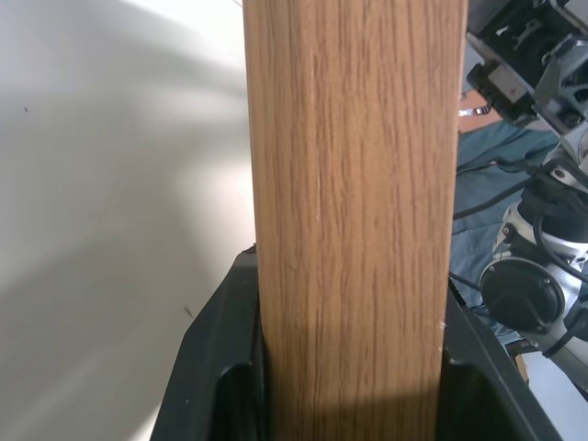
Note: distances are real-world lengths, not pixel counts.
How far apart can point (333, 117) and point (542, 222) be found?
30.2 cm

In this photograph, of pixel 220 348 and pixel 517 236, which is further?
pixel 517 236

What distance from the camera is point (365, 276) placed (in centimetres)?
5.4

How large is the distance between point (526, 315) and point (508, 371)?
0.295m

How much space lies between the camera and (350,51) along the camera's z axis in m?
0.051

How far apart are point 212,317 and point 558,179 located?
30.2 centimetres

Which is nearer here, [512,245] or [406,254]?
[406,254]

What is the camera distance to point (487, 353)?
0.192ft

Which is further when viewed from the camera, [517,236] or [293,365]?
[517,236]

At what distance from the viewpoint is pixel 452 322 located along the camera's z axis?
6.5 cm

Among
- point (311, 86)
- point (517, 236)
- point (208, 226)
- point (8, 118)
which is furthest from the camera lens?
point (517, 236)

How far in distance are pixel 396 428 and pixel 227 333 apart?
31mm

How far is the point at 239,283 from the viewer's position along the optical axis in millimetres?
72

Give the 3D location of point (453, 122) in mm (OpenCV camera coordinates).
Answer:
(23, -14, 52)

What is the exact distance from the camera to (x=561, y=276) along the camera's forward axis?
283mm

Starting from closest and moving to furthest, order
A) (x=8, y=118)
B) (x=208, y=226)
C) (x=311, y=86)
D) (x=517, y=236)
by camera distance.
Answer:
(x=311, y=86) → (x=8, y=118) → (x=208, y=226) → (x=517, y=236)

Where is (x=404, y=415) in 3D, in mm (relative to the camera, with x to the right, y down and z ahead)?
(18, 31, 58)

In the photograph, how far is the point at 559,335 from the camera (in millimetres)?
290

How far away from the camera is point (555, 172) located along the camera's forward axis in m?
0.272

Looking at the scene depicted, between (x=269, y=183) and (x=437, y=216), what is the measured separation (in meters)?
0.026

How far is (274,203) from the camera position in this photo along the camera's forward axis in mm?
55

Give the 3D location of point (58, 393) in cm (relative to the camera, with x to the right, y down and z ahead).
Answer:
(-7.2, 5.3, 10.9)

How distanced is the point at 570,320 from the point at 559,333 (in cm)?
1.4
